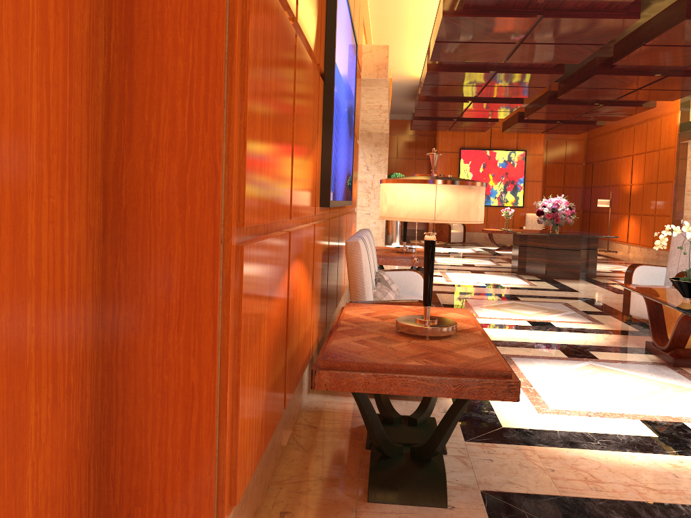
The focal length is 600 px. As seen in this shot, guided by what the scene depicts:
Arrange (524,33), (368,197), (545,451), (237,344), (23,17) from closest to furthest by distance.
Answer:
(23,17)
(237,344)
(545,451)
(524,33)
(368,197)

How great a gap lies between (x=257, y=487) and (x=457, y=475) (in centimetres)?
90

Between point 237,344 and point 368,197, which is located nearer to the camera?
point 237,344

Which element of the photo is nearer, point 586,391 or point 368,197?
point 586,391

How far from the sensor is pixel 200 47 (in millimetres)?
1570

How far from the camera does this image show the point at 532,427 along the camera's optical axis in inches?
126

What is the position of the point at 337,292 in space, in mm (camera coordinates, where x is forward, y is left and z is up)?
(4895, 69, -469)

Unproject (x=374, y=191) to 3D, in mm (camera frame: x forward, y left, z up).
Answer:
(13846, -664, 1001)

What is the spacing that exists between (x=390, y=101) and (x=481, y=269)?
16.4 ft

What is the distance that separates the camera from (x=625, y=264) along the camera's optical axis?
42.2 ft

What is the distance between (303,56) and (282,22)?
20.0 inches

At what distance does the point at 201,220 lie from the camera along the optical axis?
1.60m

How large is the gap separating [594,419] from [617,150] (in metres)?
15.8

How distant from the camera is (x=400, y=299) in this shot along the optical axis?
4.76 meters

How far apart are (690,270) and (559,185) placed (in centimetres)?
1628

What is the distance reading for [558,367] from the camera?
4395 mm

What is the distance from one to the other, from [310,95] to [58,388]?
6.02 feet

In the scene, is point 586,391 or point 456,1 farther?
point 456,1

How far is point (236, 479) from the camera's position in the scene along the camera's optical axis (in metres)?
1.71

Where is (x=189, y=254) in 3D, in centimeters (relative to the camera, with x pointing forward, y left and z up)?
(160, 42, -5)

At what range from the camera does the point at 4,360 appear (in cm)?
122

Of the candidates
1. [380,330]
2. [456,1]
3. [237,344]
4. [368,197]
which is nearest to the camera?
[237,344]

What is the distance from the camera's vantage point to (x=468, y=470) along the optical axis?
265 centimetres
